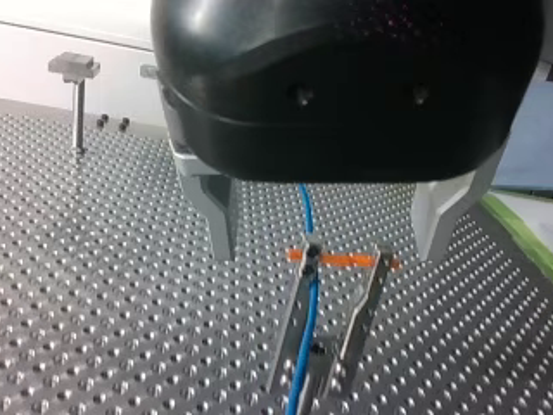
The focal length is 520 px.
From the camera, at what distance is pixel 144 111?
4.036ft

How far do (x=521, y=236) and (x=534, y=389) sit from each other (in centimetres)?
32.5

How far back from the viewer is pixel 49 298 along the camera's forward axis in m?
0.382

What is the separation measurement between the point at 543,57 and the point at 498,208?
2.638 ft

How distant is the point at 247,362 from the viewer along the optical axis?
35.9 centimetres

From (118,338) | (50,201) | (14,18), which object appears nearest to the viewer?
(118,338)

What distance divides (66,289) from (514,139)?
0.893 metres

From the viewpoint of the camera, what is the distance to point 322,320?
0.420 m

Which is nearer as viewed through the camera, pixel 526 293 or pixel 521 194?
pixel 526 293

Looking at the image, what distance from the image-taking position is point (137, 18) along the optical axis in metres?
1.163

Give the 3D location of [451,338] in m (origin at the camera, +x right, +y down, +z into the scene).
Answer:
(0.147, 0.109, 0.435)

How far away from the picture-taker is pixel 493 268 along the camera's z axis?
0.574 m

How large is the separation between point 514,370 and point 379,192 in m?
0.351

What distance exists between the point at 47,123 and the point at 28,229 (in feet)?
0.968

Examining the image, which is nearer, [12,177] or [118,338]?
[118,338]

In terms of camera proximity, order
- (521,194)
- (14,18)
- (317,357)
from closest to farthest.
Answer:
(317,357), (521,194), (14,18)

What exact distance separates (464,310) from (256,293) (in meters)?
0.195

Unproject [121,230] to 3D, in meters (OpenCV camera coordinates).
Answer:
(-0.143, 0.022, 0.489)

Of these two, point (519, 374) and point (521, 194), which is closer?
point (519, 374)

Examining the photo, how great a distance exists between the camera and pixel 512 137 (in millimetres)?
1015

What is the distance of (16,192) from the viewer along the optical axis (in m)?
0.518

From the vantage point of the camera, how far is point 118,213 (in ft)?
1.702

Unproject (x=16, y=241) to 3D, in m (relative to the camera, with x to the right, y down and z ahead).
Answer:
(-0.215, 0.028, 0.440)
